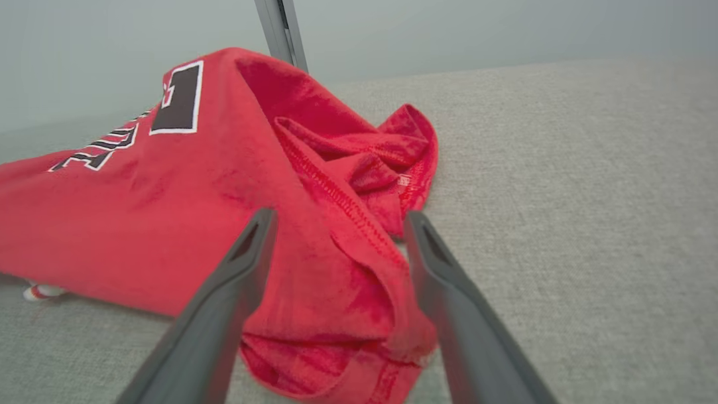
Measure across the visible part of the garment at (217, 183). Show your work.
Physical size ≈ 13.5 cm
Endpoints: (166, 314), (267, 56)
Size in pixels = sqrt((267 - 166)^2 + (314 - 56)^2) = 277 px
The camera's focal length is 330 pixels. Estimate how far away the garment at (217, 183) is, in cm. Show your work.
Depth = focal length * physical size / size in pixels = 330 * 13.5 / 277 = 16.1 cm
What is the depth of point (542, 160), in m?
0.19
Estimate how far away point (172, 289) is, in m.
0.14
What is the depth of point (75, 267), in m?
0.16
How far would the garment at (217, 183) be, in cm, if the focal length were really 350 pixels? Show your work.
Depth = focal length * physical size / size in pixels = 350 * 13.5 / 277 = 17.1 cm
